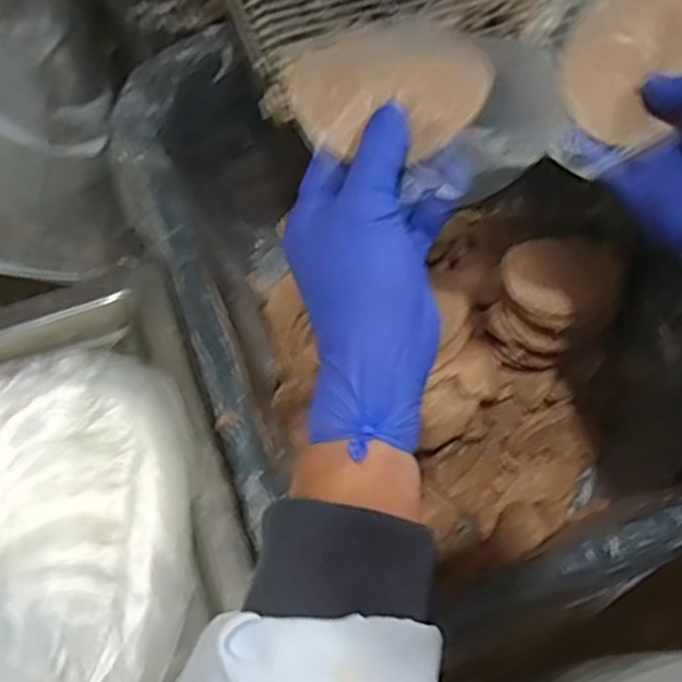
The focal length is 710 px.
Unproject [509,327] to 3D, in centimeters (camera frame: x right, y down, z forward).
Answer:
(13.7, -1.0, 58.2)

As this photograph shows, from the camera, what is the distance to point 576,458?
0.66 m

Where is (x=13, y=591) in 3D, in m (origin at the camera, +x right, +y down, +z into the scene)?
(-0.206, 0.158, 0.438)

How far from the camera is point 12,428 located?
47.1 cm

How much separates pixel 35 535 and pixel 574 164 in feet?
1.29

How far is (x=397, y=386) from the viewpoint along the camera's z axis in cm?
29.4

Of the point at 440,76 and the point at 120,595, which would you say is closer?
the point at 440,76

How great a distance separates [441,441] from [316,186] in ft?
1.02

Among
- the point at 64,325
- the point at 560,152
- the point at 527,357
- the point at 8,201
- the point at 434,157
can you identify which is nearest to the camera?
the point at 434,157

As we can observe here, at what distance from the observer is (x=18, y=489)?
0.46m

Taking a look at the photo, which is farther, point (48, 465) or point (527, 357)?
point (527, 357)

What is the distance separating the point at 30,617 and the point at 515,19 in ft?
1.47

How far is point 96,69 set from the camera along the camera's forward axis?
2.708ft

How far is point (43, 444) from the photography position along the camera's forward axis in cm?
46.8

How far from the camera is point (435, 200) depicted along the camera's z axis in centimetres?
32.5

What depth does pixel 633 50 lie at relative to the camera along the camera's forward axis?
0.39 m

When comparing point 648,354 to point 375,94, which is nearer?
point 375,94

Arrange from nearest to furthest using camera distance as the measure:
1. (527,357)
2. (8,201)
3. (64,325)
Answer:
(64,325)
(527,357)
(8,201)

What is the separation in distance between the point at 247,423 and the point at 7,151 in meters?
0.51

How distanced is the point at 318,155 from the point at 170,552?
10.70 inches

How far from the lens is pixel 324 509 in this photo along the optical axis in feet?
0.92

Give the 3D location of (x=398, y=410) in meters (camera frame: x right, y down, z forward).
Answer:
(0.024, 0.029, 0.294)

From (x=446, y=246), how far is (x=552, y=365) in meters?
0.17
